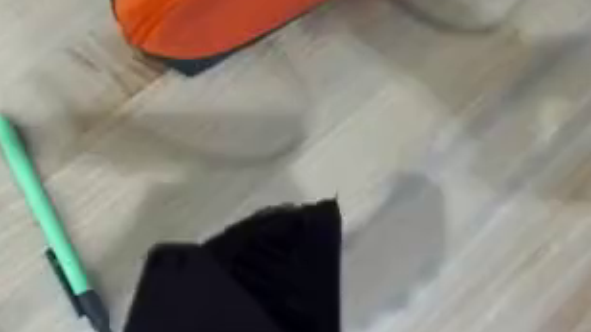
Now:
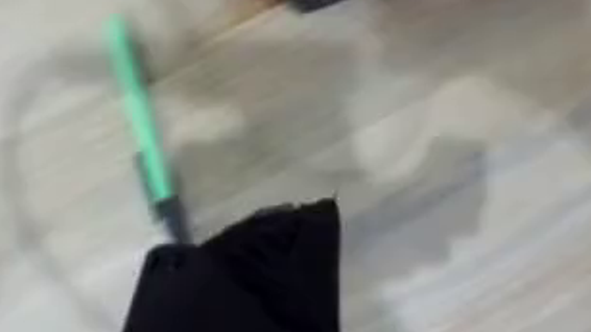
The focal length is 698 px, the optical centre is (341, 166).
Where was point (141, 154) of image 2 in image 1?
[51, 250]
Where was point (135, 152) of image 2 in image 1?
[46, 249]
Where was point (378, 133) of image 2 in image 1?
[292, 177]
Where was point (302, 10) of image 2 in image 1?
[191, 72]
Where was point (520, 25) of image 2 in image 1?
[408, 47]
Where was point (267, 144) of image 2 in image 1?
[183, 212]
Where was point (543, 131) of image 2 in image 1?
[451, 143]
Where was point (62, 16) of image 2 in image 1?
out of view
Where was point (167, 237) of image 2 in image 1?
out of view
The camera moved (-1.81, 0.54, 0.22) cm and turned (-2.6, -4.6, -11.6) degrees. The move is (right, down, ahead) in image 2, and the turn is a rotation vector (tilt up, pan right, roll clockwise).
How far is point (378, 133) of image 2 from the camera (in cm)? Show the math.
Match in image 1: (292, 177)
Lens distortion: small
With the camera's turn undone = (292, 177) rotated by (2.6, 4.6, 11.6) degrees = (350, 141)
Shift in x = 350 - 378 = -28 px
Pixels from centre = 350 - 341 = 9 px
Depth = (focal length · move right - pixels from centre · move ahead) / shift = (698 · (-1.81) - 9 · 0.22) / (-28) = (-1263.38 - 1.98) / (-28) = -1265.36 / (-28) = 45.2 cm
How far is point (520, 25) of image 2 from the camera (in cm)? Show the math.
Match in image 1: (408, 47)
Lens distortion: small
With the camera's turn undone = (408, 47) rotated by (2.6, 4.6, 11.6) degrees = (492, 35)
Shift in x = 492 - 520 = -28 px
Pixels from centre = 492 - 341 = 151 px
Depth = (focal length · move right - pixels from centre · move ahead) / shift = (698 · (-1.81) - 151 · 0.22) / (-28) = (-1263.38 - 33.22) / (-28) = -1296.6 / (-28) = 46.3 cm
